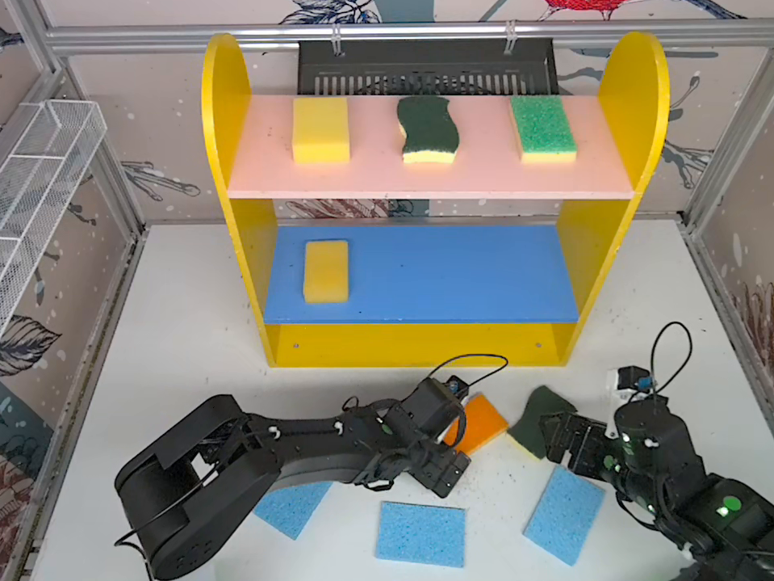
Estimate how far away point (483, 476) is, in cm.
88.9
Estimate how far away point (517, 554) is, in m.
0.82
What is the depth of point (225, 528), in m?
0.47
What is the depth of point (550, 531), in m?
0.82
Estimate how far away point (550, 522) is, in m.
0.83
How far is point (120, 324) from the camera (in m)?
1.08
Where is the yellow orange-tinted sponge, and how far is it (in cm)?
(325, 262), 94.6 cm
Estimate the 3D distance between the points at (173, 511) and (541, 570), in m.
0.56
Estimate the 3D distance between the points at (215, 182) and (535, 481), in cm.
62.8
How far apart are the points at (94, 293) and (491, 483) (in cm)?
81.8
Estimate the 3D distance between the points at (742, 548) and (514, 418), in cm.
42.3
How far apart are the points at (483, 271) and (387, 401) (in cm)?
31.8
